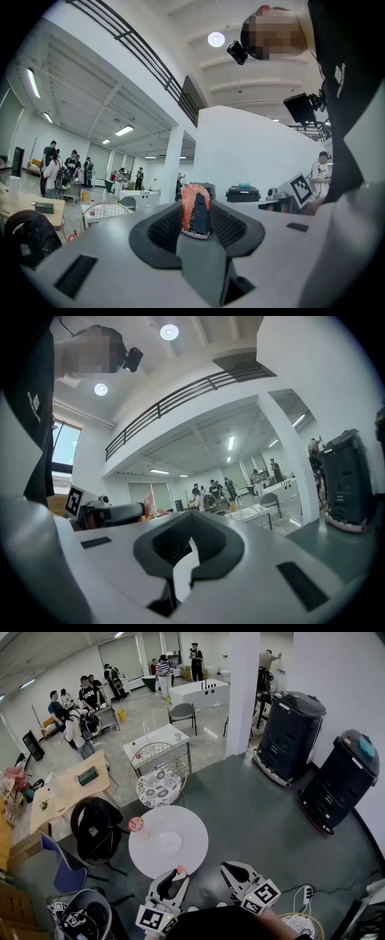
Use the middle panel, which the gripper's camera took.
[request] Relative to the camera, is the surface at <123, 467> nearer than the surface at <158, 469>?
[reply] yes
[request] Would you say the surface at <159, 477> sits under 9 meters away from the camera?
[reply] yes
[request] Check: the surface at <180, 505> nearer than 9 meters to camera?
[reply] yes
[request] Quick one: the surface at <134, 488> nearer the lens than the surface at <216, 414>?
[reply] no
[request] Quick check: how far is the surface at <193, 473> from the surface at <134, 488>, in metres? Digits only.
[reply] 3.39
[request] Estimate the distance between the camera and the surface at <193, 473>. (in metres) Digits only.
[reply] 5.58
[request] need distance the surface at <158, 469> to the surface at <159, 477>
(in metres) Digits only.
[reply] 1.77
